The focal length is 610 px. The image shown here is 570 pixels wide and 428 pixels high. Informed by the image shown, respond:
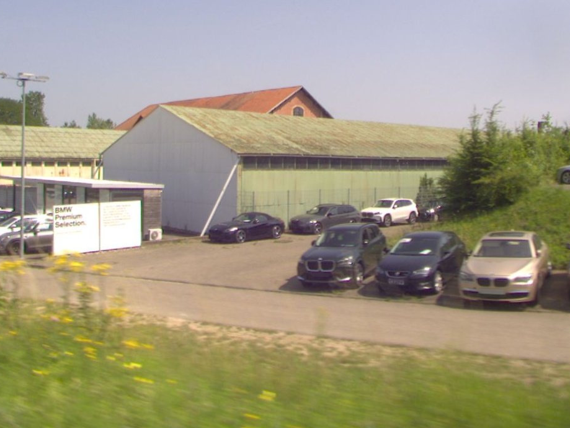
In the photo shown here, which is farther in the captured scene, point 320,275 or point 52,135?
point 52,135

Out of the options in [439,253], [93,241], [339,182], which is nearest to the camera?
[439,253]

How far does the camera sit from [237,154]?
1333 inches

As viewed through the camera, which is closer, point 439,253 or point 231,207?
point 439,253

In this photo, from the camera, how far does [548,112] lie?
3593cm

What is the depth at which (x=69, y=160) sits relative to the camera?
216ft

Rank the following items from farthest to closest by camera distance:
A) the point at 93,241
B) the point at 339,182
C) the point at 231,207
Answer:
the point at 339,182 → the point at 231,207 → the point at 93,241

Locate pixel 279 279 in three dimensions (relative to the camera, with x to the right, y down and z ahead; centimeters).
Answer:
(-18, 199, 1948)

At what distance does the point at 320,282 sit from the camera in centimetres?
1909

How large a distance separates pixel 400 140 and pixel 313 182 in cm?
1334

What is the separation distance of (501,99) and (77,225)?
18526mm

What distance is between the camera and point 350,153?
130 ft

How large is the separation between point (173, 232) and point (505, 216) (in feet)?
65.4

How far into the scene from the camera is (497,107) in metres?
25.3

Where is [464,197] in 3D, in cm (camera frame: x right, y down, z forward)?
(740, -66, 2525)

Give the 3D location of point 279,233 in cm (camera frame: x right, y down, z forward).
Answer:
(-29, 98, 3150)

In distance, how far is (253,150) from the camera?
34446 mm

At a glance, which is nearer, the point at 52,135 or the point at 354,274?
the point at 354,274

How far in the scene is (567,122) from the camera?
36.9 meters

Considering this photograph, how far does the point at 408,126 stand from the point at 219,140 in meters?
25.3

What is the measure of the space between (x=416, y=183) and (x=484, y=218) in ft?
71.9

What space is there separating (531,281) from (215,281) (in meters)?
9.45

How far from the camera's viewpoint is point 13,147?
6328cm
